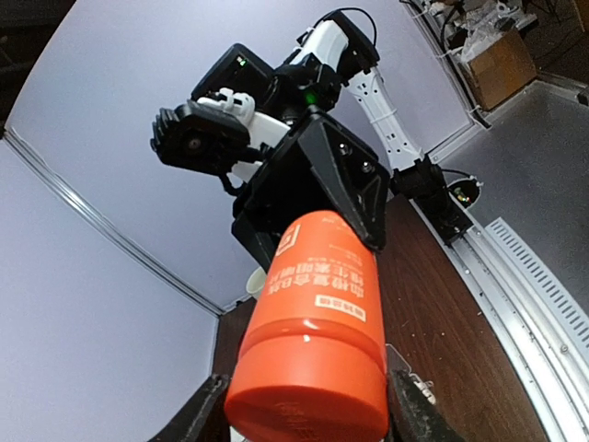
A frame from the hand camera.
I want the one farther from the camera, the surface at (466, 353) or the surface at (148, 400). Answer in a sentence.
Looking at the surface at (466, 353) and the surface at (148, 400), the one further back is the surface at (148, 400).

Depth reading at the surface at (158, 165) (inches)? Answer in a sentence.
The camera's distance to the surface at (158, 165) comes out to 30.0 inches.

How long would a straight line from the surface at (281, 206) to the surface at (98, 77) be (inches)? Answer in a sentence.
Going straight from the surface at (281, 206) to the surface at (98, 77) covers 29.6 inches.

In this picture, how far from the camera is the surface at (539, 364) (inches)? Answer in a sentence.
Along the camera's viewing axis, the surface at (539, 364) is 12.1 inches out.

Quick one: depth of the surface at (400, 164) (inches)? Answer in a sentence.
The surface at (400, 164) appears at a camera distance of 21.4 inches.

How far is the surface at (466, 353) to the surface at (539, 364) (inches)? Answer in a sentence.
Between the surface at (466, 353) and the surface at (539, 364), the distance is 4.7 inches.

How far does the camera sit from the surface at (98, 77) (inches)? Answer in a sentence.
Looking through the camera, the surface at (98, 77) is about 24.2 inches away.

